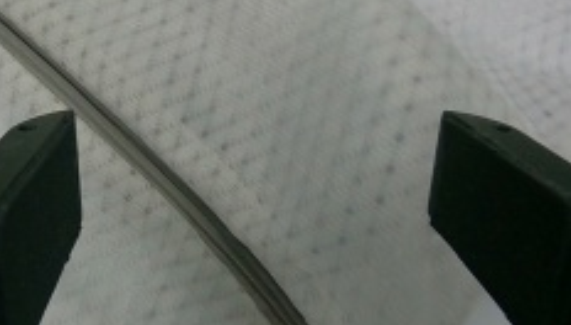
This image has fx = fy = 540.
Relative to the camera, the point at (510, 67) is deeper than the point at (104, 28) by 32 mm.
The point at (488, 35) sits deeper in the scene than the point at (207, 291), by 45 mm.
The point at (171, 284) lies at roughly 131 mm from the camera.
The camera is separated from the point at (92, 264) by 130 mm.
